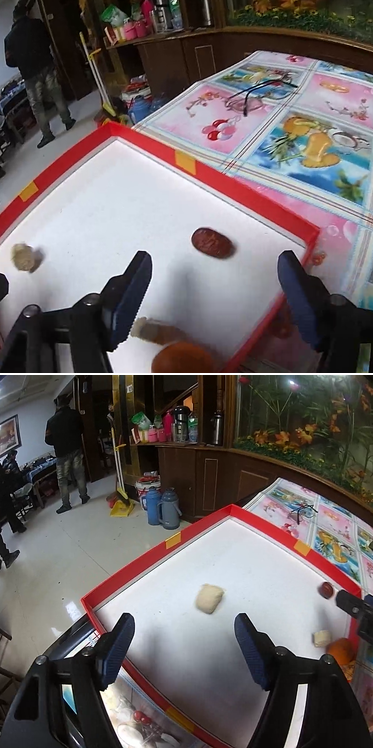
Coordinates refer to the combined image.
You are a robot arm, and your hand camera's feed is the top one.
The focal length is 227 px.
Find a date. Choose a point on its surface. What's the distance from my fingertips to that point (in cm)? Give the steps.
Where the fingertips would meet: at (215, 259), depth ≈ 12.9 cm
Date: at (213, 243), depth ≈ 15.7 cm
Forward = object depth − fingertip depth = 15.7 − 12.9 = 2.8 cm
Right of the fingertips ≈ -0.2 cm
Down from the fingertips ≈ -0.4 cm
Distance = √(forward² + right² + down²) = √(2.8² + (-0.2)² + (-0.4)²) = 2.8 cm
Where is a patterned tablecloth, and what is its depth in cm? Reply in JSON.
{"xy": [345, 132], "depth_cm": 24.4}
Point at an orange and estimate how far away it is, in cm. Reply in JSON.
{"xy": [183, 367], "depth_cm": 8.9}
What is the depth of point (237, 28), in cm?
100.6
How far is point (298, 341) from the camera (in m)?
0.116
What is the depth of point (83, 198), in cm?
20.7
